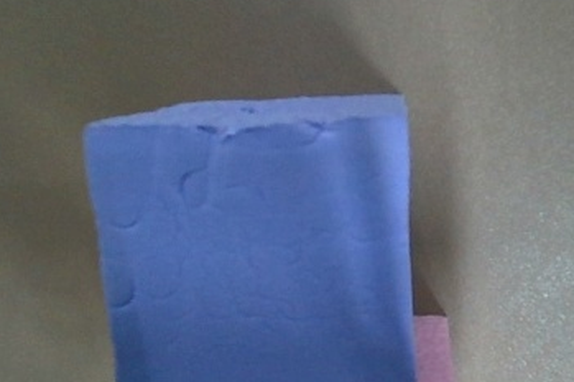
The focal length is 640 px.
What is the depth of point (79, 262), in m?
0.18
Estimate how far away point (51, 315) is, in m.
0.18
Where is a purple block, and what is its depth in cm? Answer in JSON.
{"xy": [255, 246], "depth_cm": 10.7}
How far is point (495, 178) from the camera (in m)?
0.17
